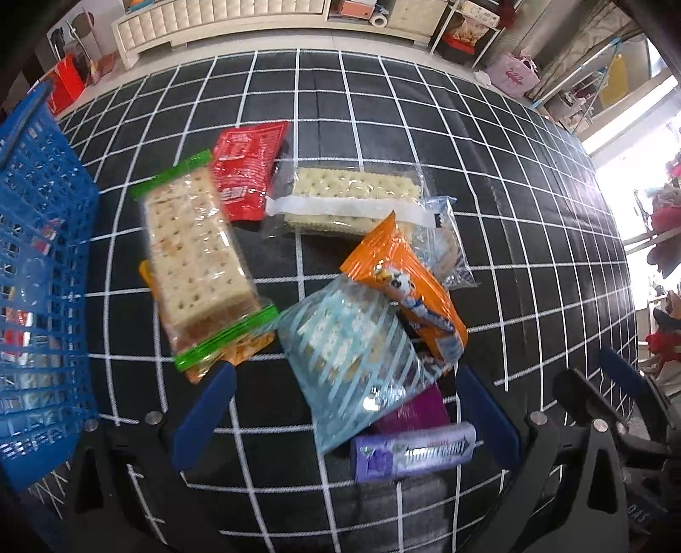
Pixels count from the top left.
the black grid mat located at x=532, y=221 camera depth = 20cm.
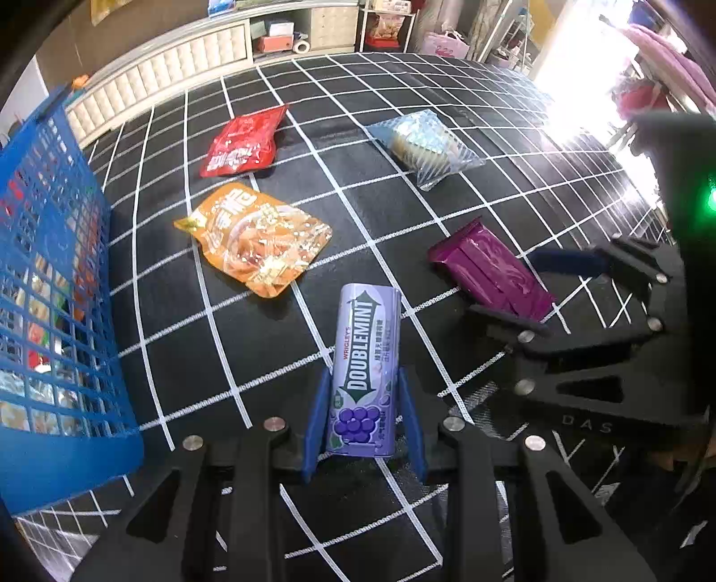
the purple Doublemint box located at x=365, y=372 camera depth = 11cm.
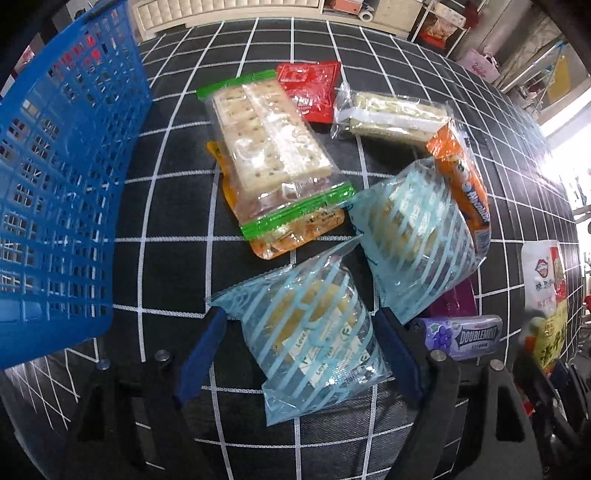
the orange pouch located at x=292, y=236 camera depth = 12cm.
